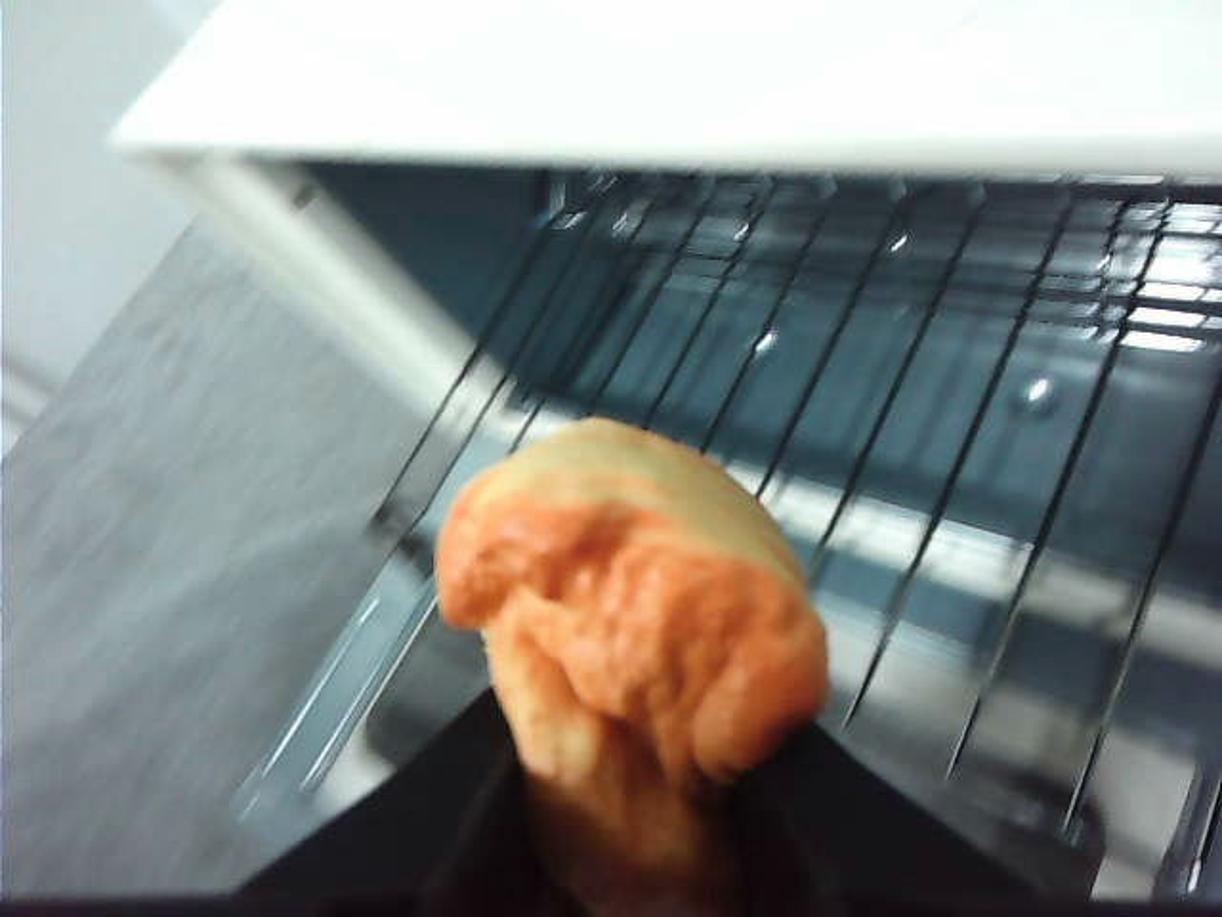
| true width of the golden-orange bread located at (631, 583) | 1.2 inches |
| longest side of the golden-orange bread located at (631, 583) | 1.9 inches |
| the golden-orange bread located at (631, 583) distance from lens | 3.2 inches |
